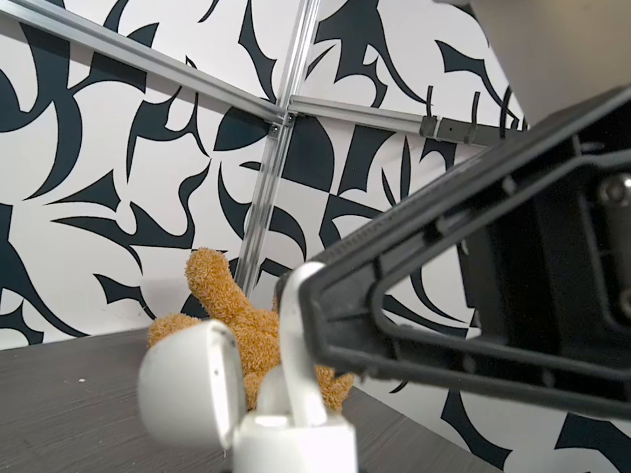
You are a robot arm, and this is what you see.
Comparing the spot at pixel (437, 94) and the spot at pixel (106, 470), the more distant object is the spot at pixel (437, 94).
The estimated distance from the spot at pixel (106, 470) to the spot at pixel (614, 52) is 48.5 cm.
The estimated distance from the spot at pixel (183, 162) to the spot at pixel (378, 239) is 75.6 cm.
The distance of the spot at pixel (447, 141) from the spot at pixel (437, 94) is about 8.1 cm.
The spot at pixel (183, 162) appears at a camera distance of 79.0 cm.
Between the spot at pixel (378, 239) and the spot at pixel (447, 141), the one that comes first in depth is the spot at pixel (378, 239).
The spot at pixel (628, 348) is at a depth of 9.3 cm.
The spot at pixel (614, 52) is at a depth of 11.5 cm.
